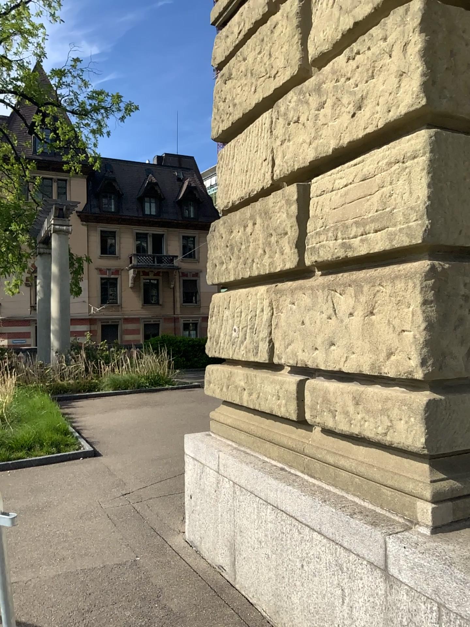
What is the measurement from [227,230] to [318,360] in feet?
4.16

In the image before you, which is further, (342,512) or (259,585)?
(259,585)

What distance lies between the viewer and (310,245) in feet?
8.46

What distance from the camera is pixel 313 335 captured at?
8.26ft

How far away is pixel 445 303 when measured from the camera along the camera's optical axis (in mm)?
1873

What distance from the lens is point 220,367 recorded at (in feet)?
11.4

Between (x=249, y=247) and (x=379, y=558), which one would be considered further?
(x=249, y=247)

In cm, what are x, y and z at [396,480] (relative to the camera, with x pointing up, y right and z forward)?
(-68, 64, 207)

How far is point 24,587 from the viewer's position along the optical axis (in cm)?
307

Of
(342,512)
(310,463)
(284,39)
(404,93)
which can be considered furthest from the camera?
(284,39)

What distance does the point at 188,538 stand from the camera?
357 centimetres

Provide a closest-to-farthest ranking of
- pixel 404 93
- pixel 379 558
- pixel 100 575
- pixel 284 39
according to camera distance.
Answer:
pixel 379 558 < pixel 404 93 < pixel 284 39 < pixel 100 575

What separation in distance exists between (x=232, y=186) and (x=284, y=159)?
67 cm

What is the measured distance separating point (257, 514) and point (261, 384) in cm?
69

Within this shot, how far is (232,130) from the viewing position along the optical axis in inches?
140

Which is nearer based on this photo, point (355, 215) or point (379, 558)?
point (379, 558)

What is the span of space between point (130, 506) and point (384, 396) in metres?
2.98

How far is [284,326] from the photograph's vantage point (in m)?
2.75

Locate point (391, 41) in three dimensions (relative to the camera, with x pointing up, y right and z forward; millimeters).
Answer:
(1064, 634, 2102)

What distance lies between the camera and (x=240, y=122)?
3.44m

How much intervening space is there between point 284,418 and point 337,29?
6.35 ft

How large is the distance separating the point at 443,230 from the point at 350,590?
1.44m

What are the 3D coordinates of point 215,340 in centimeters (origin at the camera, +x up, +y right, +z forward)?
(-23, -12, 350)
